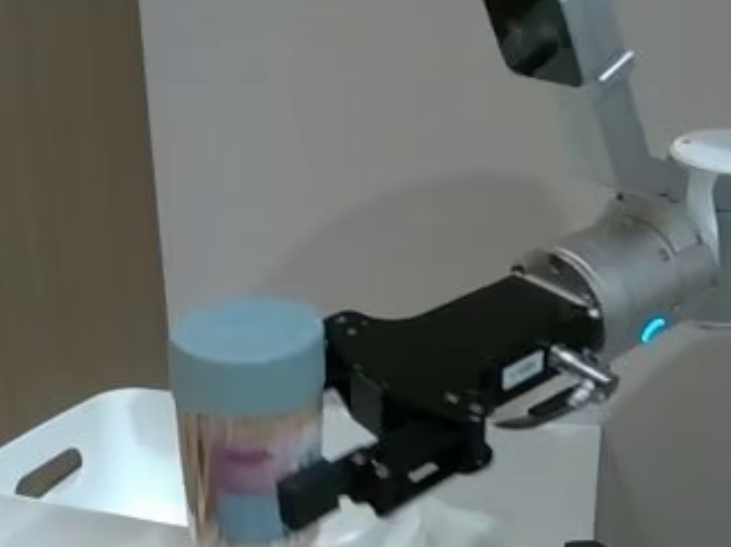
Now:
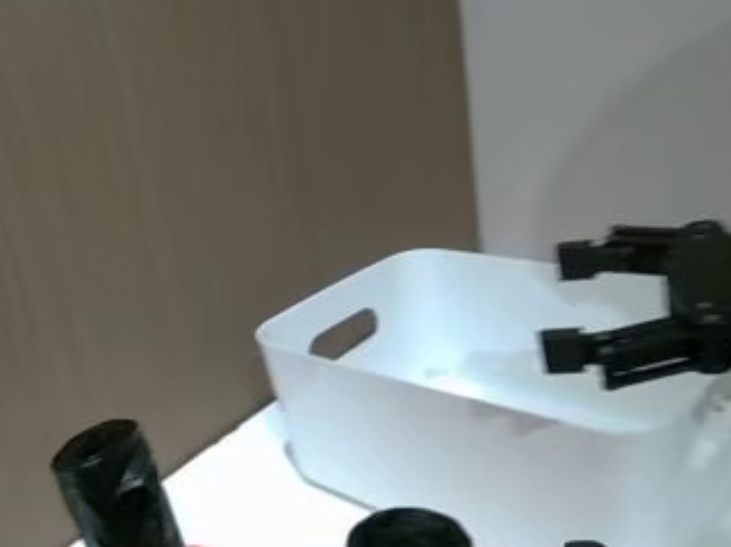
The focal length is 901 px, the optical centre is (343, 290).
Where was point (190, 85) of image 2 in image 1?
out of view
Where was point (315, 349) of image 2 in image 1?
[21, 490]
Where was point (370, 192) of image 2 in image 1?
[70, 332]
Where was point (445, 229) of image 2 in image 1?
[141, 366]
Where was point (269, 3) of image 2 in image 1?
out of view
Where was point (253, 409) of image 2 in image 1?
out of view
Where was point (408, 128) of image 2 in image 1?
[108, 271]
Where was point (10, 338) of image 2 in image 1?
out of view
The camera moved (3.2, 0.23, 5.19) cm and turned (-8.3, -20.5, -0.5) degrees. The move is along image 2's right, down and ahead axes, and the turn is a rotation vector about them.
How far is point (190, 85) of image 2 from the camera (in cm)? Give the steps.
Match in image 1: out of view, so can't triangulate
Depth by eye ≈ 65.2 cm
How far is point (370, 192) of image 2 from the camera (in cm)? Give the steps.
Match in image 1: (70, 332)
Lens distortion: small
Without the rotation = (70, 332) rotated by (8.3, 20.5, 0.5) degrees = (401, 200)
Shift in x = 401 - 370 = 31 px
Pixels from centre = 401 - 343 = 58 px
Depth = (focal length · move right - pixels from centre · move ahead) / shift = (901 · 3.2 - 58 · 5.19) / 31 = (2883.2 - 301.02) / 31 = 2582.18 / 31 = 83.3 cm
